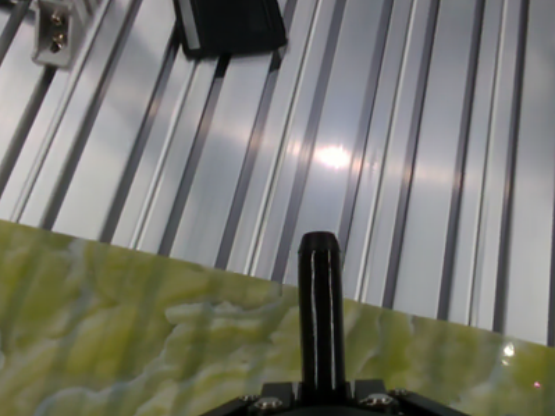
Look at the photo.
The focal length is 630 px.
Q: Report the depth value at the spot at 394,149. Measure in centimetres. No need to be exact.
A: Approx. 49cm
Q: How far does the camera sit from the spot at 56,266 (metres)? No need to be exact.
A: Approx. 0.43m
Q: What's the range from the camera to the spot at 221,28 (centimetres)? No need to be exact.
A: Approx. 51cm
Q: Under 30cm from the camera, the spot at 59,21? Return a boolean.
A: False
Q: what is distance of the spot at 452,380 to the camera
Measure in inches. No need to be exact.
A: Approx. 16in
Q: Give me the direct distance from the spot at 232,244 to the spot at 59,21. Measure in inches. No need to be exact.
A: Approx. 9in
